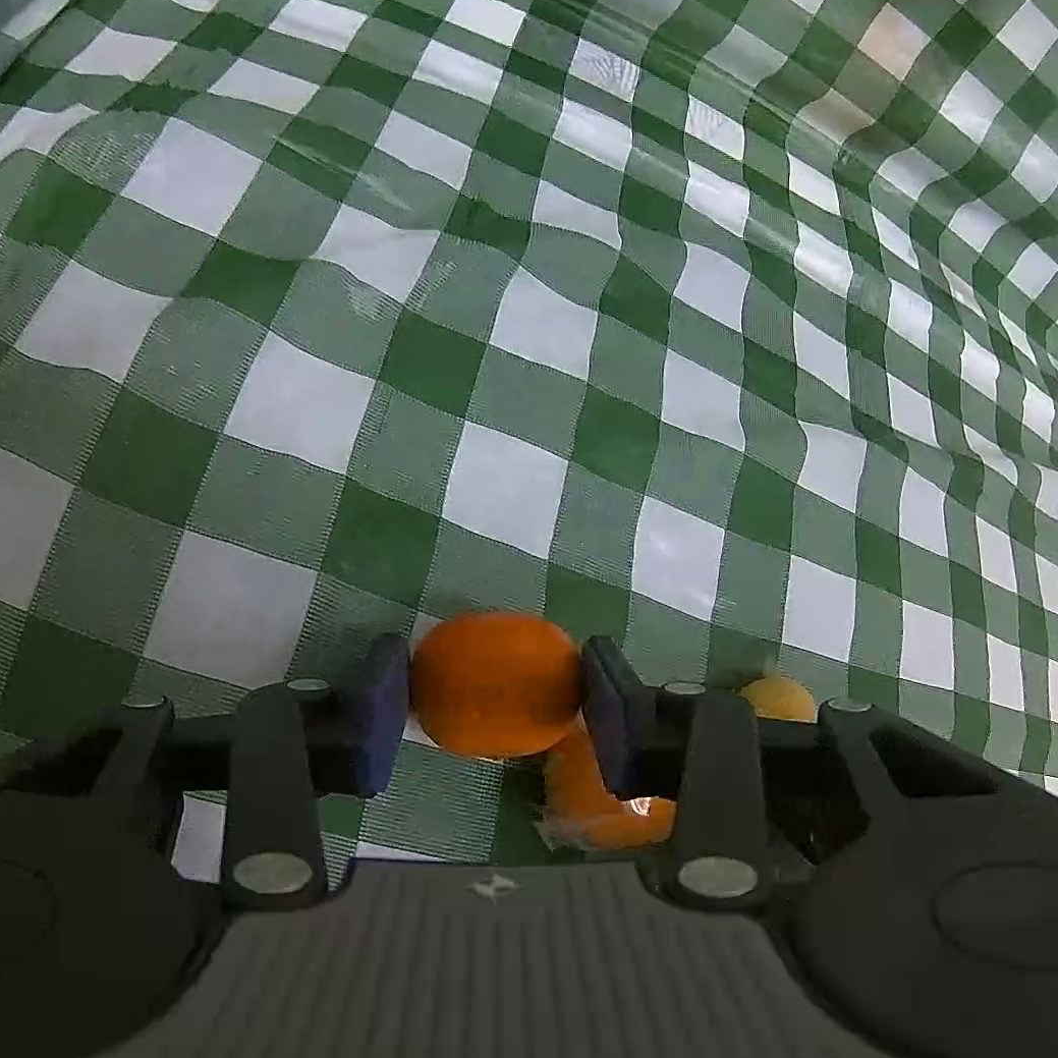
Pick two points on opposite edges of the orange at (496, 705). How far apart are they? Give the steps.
Actual span ~ 2.9 cm
Endpoints: (496, 613), (496, 758)
Span in pixels = 758 - 613 = 145 px
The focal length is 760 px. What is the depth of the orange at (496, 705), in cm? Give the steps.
Distance = focal length * actual span / span in pixels = 760 * 2.9 / 145 = 15.2 cm
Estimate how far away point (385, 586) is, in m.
0.184
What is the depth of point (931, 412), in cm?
32.0
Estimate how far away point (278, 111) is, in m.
0.225
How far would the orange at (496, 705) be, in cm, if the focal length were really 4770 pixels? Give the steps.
Distance = focal length * actual span / span in pixels = 4770 * 2.9 / 145 = 95.4 cm
